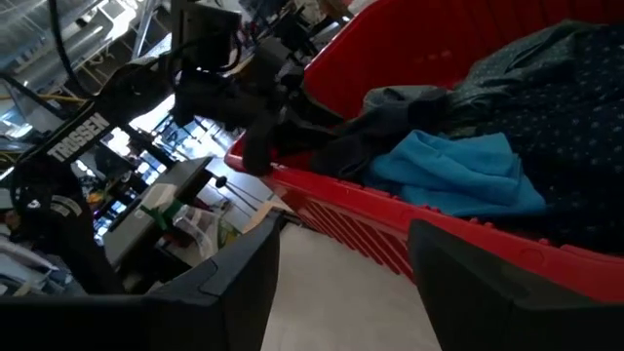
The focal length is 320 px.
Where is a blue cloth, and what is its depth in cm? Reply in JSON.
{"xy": [460, 175], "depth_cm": 27.6}
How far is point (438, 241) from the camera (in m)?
0.086
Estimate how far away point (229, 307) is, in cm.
6.0
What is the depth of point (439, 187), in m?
0.294
